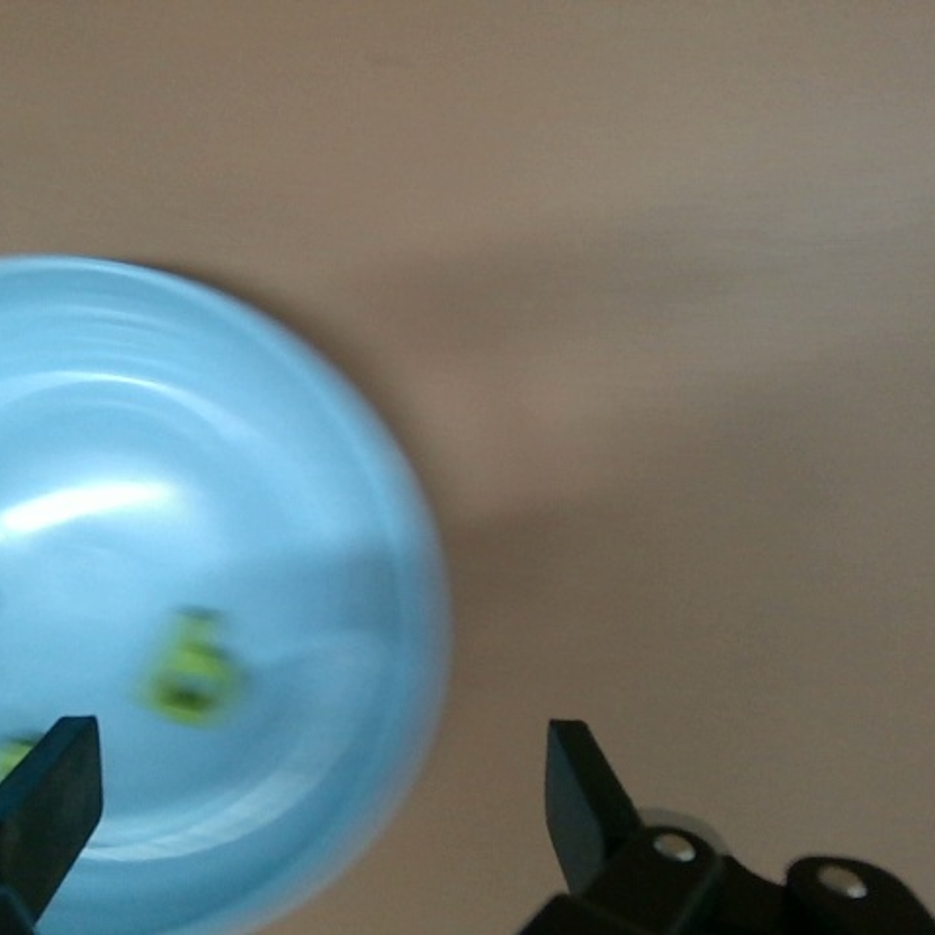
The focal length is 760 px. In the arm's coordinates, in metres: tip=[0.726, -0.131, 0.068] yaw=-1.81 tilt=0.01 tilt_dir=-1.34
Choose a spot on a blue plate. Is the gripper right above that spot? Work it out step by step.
Blue plate: at (49, 487)
Spot straight below the gripper: (334, 669)
Offset right in the image ≈ -0.083 m
Offset up in the image ≈ 0.055 m
Image right, in the arm's axes = (cos(yaw), sin(yaw)) = (cos(-1.81), sin(-1.81)) = (-0.237, -0.972)
Image up, in the arm's axes = (-sin(yaw), cos(yaw)) = (0.972, -0.237)
Move = offset right * image right + offset up * image up = -0.083 * (-0.237, -0.972) + 0.055 * (0.972, -0.237) = (0.073, 0.068) m
New position = tip + move = (0.726, -0.131) + (0.073, 0.068) = (0.799, -0.063) m
Length of the move = sqrt(0.073^2 + 0.068^2) = 0.100 m
Lined up (within 0.02 m)? 0.100 >= 0.02, so no
